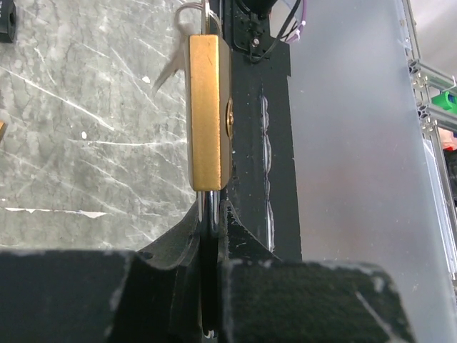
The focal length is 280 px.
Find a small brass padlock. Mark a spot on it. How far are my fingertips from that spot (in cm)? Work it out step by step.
Where the fingertips would meet: at (216, 206), depth: about 14.9 cm
Small brass padlock: at (208, 58), depth: about 8.0 cm
Ahead = object depth - fingertip depth = 8.0 - 14.9 = -6.9 cm
Right of the fingertips: about 0.0 cm
Down from the fingertips: about -5.1 cm
Total distance = sqrt(ahead^2 + right^2 + down^2) = sqrt((-6.9)^2 + 0.0^2 + (-5.1)^2) = 8.6 cm
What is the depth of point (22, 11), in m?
0.307
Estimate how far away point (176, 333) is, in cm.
6.2
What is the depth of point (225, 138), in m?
0.089
